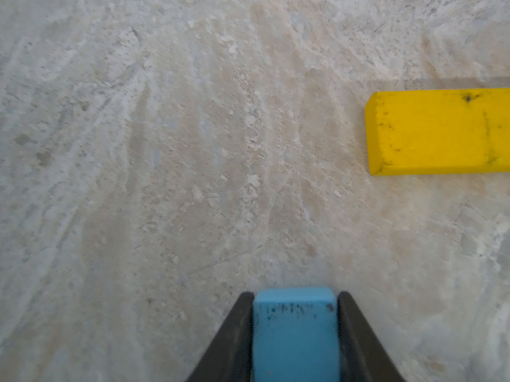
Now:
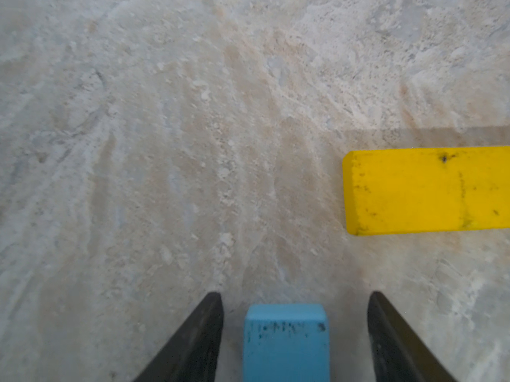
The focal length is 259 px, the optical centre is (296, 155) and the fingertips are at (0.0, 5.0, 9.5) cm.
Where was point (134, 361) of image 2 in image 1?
[169, 289]
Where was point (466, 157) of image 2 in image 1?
[490, 97]
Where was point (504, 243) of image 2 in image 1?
out of view
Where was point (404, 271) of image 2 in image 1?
[427, 213]
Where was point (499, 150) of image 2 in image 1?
out of view
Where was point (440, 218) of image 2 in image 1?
[464, 154]
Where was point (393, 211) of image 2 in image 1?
[417, 148]
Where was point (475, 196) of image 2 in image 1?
[500, 134]
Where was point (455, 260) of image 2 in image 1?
[480, 204]
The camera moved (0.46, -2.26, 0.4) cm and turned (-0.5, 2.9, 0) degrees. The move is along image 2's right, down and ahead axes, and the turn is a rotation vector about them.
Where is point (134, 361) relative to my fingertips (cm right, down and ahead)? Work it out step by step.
In image 1: (169, 289)
Lens distortion: small
With the camera's turn undone = (169, 289) rotated by (0.5, -2.9, 0) degrees = (153, 290)
Parallax in y = 290 - 361 = -71 px
Pixels from centre = 290 - 155 = 135 px
Depth = (focal length * move down - pixels from centre * move ahead) / parallax = (259 * (-2.26) - 135 * 0.4) / (-71) = (-585.34 - 54) / (-71) = -639.34 / (-71) = 9.0 cm
Right of the camera: about -5.6 cm
Down from the camera: about 6.7 cm
From the fingertips = (right, down, depth) - fingertips = (-5.6, 6.7, 9.0) - (0.0, 5.0, 9.5) = (-5.6, 1.7, -0.5) cm
Between the fingers? no
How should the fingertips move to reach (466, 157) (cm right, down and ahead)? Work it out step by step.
In image 1: (490, 97)
Lens distortion: small
With the camera's turn undone = (490, 97) rotated by (0.5, -2.9, 0) degrees = (471, 97)
Parallax in y = 97 - 157 = -60 px
Pixels from centre = 97 - 155 = -58 px
Depth = (focal length * move down - pixels from centre * move ahead) / parallax = (259 * (-2.26) - (-58) * 0.4) / (-60) = (-585.34 - (-23.2)) / (-60) = -562.14 / (-60) = 9.4 cm
Right of the camera = (x - centre x) * depth / focal length = (466 - 296) * 9.4 / 259 = 6.2 cm
Down from the camera = (y - centre y) * depth / focal length = (157 - 155) * 9.4 / 259 = 0.1 cm
From the fingertips = (right, down, depth) - fingertips = (6.2, 0.1, 9.4) - (0.0, 5.0, 9.5) = (6.2, -4.9, -0.1) cm
Between the fingers? no
